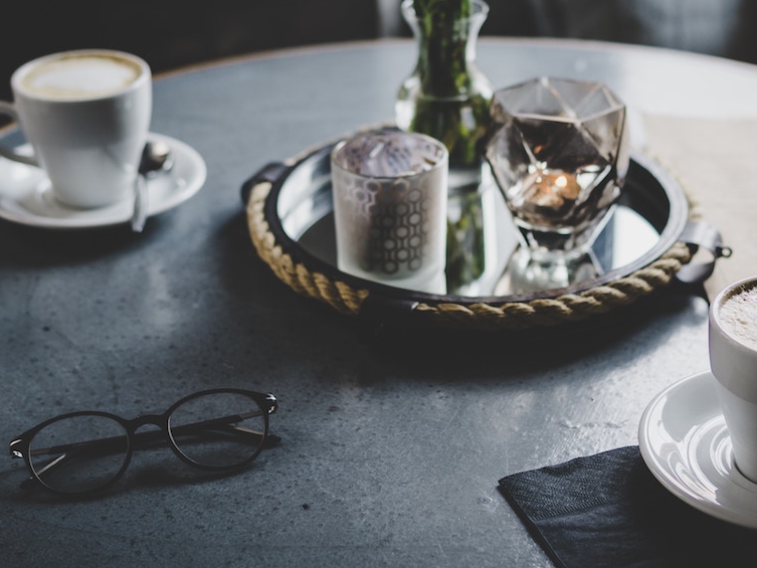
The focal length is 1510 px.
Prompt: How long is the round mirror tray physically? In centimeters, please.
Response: 31.3 cm

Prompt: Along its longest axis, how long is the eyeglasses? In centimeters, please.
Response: 14.1 cm

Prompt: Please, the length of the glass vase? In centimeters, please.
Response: 12.1 cm

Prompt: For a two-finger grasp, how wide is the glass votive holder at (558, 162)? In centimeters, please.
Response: 9.1 cm

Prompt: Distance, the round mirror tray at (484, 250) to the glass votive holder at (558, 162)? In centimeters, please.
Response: 8.7 cm

